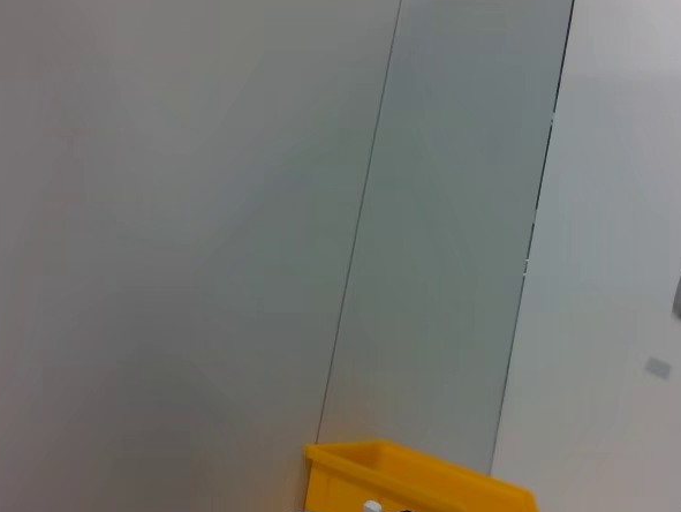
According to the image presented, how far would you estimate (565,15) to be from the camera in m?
1.044

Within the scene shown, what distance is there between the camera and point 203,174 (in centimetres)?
56.3

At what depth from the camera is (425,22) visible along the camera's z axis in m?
0.777

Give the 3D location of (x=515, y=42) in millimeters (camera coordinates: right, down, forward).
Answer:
(231, -283, 939)

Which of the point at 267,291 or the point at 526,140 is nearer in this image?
the point at 267,291

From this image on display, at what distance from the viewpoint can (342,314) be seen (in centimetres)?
72.6

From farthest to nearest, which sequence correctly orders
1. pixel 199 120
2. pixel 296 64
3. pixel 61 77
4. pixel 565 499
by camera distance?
pixel 565 499
pixel 296 64
pixel 199 120
pixel 61 77

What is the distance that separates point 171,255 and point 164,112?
4.30 inches

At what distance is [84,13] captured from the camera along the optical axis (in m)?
0.471

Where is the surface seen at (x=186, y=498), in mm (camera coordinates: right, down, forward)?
(-130, 205, 593)

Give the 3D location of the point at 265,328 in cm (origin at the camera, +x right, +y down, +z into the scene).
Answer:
(-6.8, 6.6, 63.9)

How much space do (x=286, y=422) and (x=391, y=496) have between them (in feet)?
0.394

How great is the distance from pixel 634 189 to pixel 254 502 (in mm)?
664

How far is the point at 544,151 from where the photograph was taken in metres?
1.048

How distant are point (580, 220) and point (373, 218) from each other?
40.8 cm

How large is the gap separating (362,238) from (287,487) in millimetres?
261

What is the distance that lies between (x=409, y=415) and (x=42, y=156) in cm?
54.4

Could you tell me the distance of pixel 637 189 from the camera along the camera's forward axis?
976 mm

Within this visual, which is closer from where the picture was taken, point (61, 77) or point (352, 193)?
point (61, 77)

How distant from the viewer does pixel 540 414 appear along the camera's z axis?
1001 millimetres

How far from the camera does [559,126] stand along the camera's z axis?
1.052 meters

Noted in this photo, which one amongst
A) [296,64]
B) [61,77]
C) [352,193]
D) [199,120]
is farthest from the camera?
[352,193]
